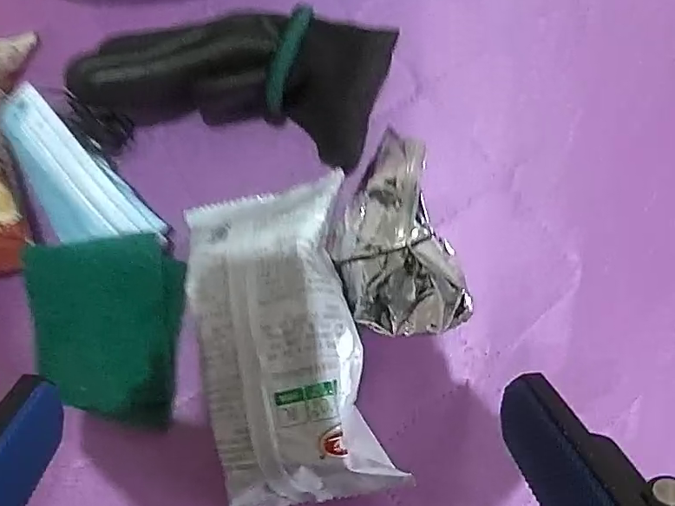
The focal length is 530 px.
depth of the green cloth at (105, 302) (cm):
20.7
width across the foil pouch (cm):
3.9
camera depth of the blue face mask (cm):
20.8
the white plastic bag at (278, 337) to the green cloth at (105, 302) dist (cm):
7.5
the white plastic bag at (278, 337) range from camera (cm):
18.4
